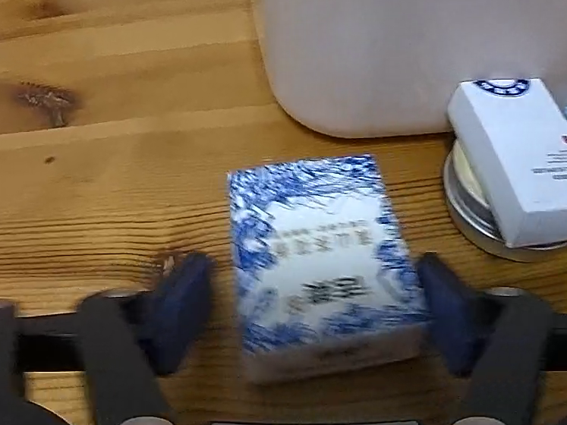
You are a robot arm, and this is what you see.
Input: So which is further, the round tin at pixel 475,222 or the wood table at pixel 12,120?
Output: the wood table
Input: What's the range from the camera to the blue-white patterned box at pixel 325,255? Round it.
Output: 14 cm
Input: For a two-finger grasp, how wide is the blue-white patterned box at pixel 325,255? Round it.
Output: 4 cm
